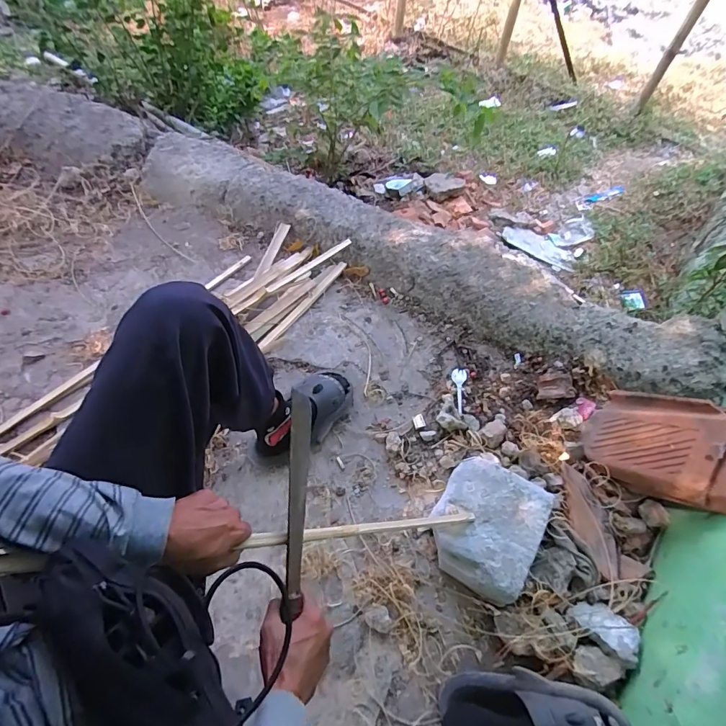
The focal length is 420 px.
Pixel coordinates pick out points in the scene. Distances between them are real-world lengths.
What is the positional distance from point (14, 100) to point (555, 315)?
198.1 cm

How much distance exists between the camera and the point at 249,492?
91.1cm

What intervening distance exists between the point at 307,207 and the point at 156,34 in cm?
160.3

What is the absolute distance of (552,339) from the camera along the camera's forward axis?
1.13 meters

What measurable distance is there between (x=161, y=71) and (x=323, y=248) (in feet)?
5.82

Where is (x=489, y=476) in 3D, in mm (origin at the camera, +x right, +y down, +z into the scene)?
(260, 233, 867)

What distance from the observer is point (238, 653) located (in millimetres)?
753

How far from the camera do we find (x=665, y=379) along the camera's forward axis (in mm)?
1034

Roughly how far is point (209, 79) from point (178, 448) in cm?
249.5

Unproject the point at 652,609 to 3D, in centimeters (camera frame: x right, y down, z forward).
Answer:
(52.8, 45.0, 77.0)

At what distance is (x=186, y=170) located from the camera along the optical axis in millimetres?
1404

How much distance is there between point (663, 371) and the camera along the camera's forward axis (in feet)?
3.40

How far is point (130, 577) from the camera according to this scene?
35.9 centimetres

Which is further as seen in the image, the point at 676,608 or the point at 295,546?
the point at 676,608

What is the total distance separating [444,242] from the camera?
4.140ft

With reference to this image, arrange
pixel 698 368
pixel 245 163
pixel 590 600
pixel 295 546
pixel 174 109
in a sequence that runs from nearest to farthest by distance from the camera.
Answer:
1. pixel 295 546
2. pixel 590 600
3. pixel 698 368
4. pixel 245 163
5. pixel 174 109

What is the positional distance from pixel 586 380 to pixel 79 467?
3.590 ft

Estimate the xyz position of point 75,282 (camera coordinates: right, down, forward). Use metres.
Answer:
(-0.830, -0.232, 1.221)

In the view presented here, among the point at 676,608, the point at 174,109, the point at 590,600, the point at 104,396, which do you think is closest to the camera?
the point at 104,396

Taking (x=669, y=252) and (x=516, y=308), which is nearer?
(x=516, y=308)

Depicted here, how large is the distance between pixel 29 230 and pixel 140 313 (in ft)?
3.78

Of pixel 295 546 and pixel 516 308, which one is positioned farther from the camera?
pixel 516 308

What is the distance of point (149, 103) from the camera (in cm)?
213.4
